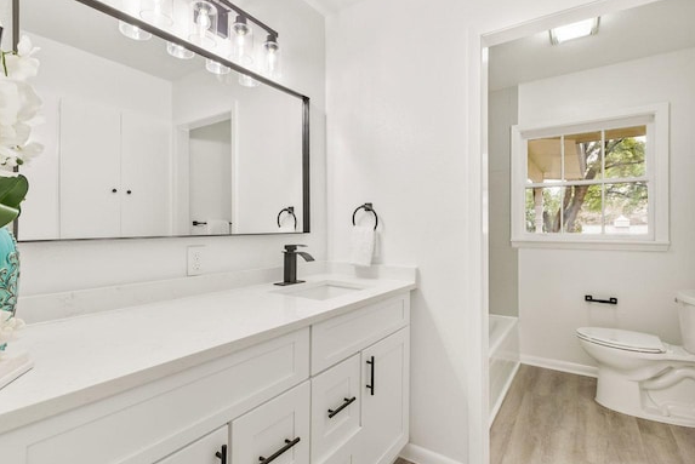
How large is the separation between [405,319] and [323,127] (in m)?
1.17

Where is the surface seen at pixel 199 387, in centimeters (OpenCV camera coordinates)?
(-34, 36, 85)

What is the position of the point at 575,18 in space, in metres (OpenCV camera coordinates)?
(0.93, -0.87, 1.49)

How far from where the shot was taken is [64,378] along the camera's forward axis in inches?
26.5

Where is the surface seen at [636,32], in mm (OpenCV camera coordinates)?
(1773, -1230, 2240)

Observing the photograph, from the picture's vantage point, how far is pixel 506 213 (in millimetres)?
3151

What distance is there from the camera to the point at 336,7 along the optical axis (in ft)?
6.79

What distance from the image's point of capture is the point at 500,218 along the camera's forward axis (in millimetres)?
3181

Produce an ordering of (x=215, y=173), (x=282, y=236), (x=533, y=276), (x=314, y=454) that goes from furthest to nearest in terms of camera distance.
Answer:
(x=533, y=276) → (x=282, y=236) → (x=215, y=173) → (x=314, y=454)

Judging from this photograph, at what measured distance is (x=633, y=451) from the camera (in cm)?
191

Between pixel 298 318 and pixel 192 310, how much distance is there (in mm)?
378

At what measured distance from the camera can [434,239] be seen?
1773 millimetres

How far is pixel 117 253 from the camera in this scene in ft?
4.08

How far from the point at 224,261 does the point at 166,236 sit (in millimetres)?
293

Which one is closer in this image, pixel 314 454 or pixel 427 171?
pixel 314 454

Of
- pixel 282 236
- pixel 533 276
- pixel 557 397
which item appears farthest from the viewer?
pixel 533 276

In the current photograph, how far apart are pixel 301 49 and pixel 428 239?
1234 millimetres

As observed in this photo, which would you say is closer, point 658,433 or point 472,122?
point 472,122

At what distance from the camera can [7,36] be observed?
39.4 inches

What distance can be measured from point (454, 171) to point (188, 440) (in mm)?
1441

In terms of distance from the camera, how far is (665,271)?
101 inches

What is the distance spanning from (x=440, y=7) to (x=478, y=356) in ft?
5.43
